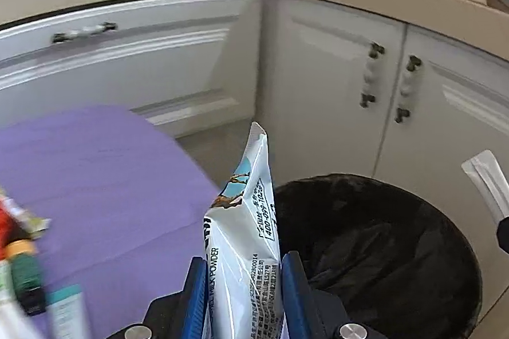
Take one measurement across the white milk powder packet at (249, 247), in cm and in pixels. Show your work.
Real span ≈ 2.6 cm
Opposite edges: (205, 247), (279, 248)
Span in pixels = √((279 − 205)² + (248 − 247)²) = 74 px
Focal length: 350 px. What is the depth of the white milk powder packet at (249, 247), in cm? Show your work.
Depth = focal length × real span ÷ span in pixels = 350 × 2.6 ÷ 74 = 12.3 cm
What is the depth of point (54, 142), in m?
0.345
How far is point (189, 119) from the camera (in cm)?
76.7
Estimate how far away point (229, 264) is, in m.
0.114
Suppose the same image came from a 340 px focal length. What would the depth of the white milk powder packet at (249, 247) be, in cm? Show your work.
Depth = focal length × real span ÷ span in pixels = 340 × 2.6 ÷ 74 = 11.9 cm
